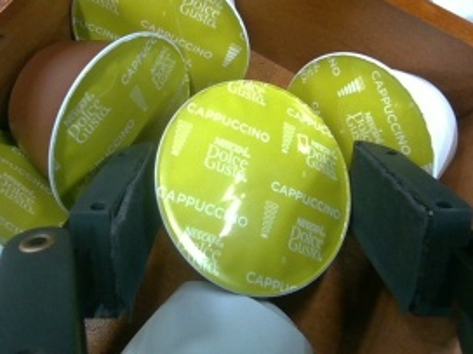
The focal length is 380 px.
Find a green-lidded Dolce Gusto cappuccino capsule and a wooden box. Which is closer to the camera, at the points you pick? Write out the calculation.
Green-lidded Dolce Gusto cappuccino capsule: pixel (254, 193), depth ≈ 7.9 cm
Wooden box: pixel (320, 7), depth ≈ 11.2 cm
Depths: 7.9 < 11.2
Closer to the camera: green-lidded Dolce Gusto cappuccino capsule
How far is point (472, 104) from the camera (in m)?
0.112
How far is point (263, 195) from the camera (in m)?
0.079
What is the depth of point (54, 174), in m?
0.082
